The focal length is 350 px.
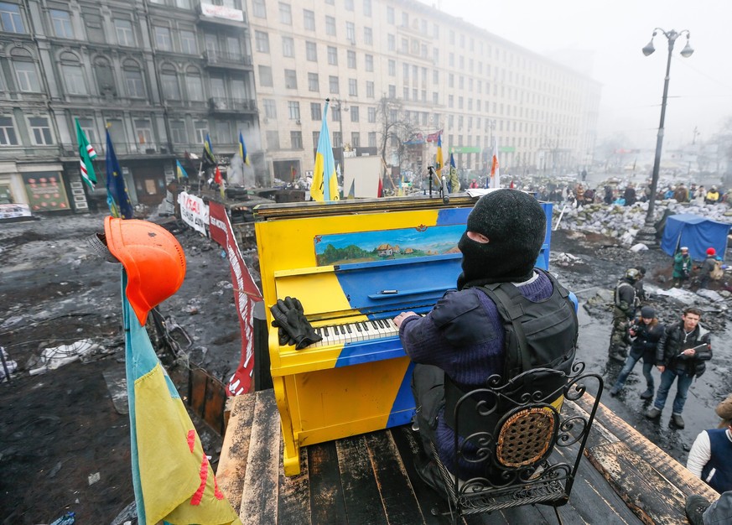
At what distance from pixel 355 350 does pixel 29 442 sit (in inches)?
209

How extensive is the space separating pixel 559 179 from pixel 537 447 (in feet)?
154

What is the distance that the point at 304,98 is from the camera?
36.2 metres

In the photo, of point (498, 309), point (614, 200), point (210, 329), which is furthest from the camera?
point (614, 200)

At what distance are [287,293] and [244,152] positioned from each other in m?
17.9

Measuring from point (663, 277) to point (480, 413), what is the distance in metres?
12.3

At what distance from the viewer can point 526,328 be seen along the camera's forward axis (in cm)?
153

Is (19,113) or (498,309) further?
(19,113)

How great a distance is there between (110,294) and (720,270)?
17.3 metres

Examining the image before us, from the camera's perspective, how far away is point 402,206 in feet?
11.2

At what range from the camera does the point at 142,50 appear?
27406 millimetres

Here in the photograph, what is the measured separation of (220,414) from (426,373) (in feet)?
12.1

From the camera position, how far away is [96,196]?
26.3 meters

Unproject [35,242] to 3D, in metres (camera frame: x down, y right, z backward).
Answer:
(-0.93, -15.54, -16.23)

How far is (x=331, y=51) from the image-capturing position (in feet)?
124

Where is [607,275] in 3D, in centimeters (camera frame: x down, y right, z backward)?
(41, 764, -1092)

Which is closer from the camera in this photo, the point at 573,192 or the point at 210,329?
the point at 210,329

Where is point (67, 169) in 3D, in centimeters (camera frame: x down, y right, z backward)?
(-670, -2158, -2495)

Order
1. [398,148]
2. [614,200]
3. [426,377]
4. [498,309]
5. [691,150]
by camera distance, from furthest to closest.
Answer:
[691,150], [398,148], [614,200], [426,377], [498,309]

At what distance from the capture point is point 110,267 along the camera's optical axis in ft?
40.2

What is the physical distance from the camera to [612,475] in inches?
99.9

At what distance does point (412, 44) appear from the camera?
147 ft

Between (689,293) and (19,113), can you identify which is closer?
(689,293)
